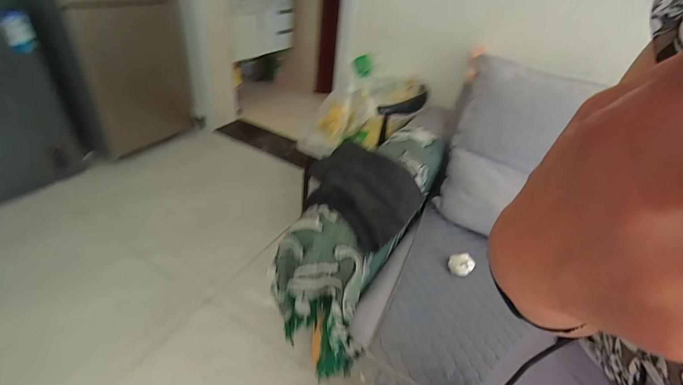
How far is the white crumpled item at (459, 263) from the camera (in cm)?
89.7
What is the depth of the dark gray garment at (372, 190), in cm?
80.2
